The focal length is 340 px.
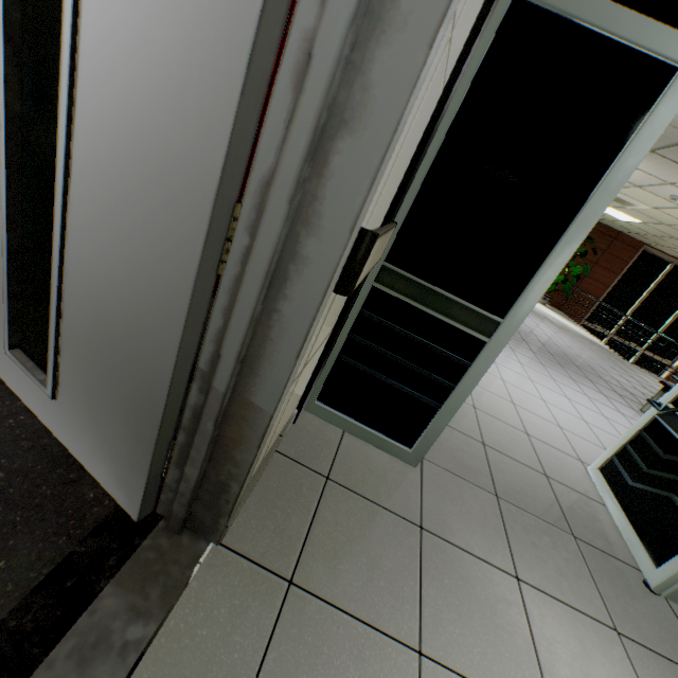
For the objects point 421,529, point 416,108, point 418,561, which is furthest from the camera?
point 421,529

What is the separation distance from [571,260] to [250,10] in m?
14.1

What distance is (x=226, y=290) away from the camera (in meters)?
0.82

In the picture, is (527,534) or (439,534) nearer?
(439,534)

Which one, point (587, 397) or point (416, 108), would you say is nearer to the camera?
point (416, 108)

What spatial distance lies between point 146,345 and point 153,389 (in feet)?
0.40

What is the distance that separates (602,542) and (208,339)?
2601 millimetres

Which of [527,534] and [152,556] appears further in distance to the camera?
[527,534]

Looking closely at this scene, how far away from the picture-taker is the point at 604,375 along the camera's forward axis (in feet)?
20.7

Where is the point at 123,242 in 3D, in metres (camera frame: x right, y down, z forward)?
(-0.53, -0.24, 0.84)

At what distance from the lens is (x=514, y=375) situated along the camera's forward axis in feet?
13.6

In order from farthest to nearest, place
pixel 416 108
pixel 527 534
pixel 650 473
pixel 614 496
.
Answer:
pixel 614 496, pixel 650 473, pixel 527 534, pixel 416 108

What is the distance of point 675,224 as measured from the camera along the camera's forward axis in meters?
8.17

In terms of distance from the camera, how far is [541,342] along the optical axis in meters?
6.53

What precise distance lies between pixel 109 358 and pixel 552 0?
6.07 ft

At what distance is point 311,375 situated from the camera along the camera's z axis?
67.6 inches

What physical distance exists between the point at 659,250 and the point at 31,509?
1706 centimetres

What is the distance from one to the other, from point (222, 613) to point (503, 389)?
3.33 meters

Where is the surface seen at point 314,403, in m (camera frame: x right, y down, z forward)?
(-0.14, 0.37, 1.96)

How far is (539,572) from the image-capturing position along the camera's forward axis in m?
1.67

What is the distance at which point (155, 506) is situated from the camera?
1.21 metres

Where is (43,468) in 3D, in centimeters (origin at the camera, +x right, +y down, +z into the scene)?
(-102, 45, 117)

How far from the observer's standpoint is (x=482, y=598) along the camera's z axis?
1431 mm
